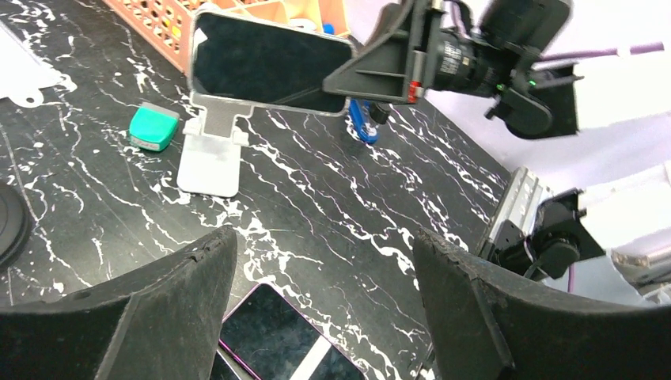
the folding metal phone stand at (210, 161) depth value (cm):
40.1
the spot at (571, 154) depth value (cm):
64.7
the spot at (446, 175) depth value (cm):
59.4
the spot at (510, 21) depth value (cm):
31.8
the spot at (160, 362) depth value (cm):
8.2
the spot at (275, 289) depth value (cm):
35.8
